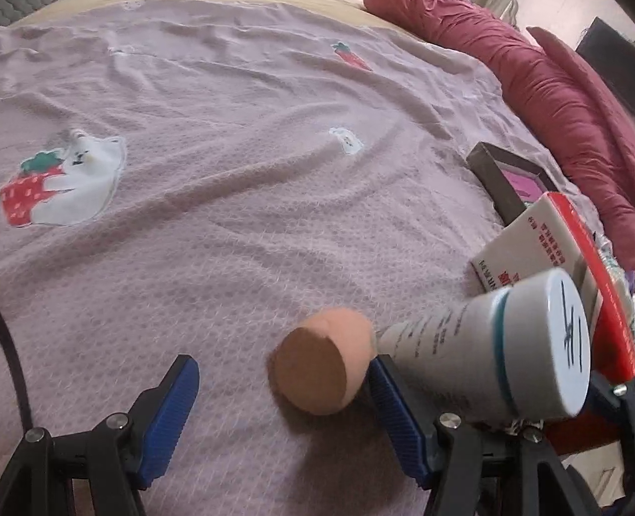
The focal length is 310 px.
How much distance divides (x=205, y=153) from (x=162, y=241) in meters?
0.074

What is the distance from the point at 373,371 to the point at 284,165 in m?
0.136

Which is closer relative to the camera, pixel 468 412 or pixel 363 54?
pixel 468 412

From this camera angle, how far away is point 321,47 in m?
0.359

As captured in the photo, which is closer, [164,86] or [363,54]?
[164,86]

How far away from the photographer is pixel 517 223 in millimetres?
177

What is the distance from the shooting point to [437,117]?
0.313 metres

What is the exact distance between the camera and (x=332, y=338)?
11.0 cm

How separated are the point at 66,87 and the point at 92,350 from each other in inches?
10.08

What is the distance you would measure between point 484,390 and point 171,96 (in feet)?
0.928

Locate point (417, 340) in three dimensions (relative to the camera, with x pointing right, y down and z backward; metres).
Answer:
(0.040, 0.032, -0.114)

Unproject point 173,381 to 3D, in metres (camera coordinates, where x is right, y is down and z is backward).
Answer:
(-0.047, 0.041, -0.087)

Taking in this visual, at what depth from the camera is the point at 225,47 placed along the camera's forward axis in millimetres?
282

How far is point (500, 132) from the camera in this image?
43.1 cm

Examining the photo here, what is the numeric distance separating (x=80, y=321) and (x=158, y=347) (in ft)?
0.127

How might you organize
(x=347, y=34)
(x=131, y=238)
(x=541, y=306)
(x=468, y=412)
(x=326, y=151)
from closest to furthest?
(x=541, y=306)
(x=468, y=412)
(x=131, y=238)
(x=326, y=151)
(x=347, y=34)

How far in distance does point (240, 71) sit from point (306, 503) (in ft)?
1.119

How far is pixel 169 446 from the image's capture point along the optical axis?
70 mm

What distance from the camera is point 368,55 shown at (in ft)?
1.325

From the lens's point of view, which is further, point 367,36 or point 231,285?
point 367,36

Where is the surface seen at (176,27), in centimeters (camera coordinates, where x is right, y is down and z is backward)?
(-17.2, -30.9, -28.6)

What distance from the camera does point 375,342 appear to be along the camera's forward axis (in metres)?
0.125

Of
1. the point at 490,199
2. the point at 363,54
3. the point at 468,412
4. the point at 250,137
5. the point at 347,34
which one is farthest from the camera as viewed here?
the point at 347,34
